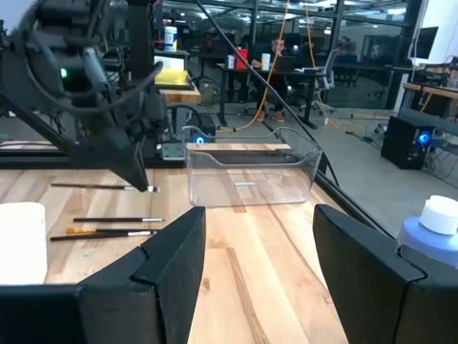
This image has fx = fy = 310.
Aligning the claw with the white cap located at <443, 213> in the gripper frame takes 6.0 inches to the right and 2.4 inches down.
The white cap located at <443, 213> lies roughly 8.0 inches from the fingertips.
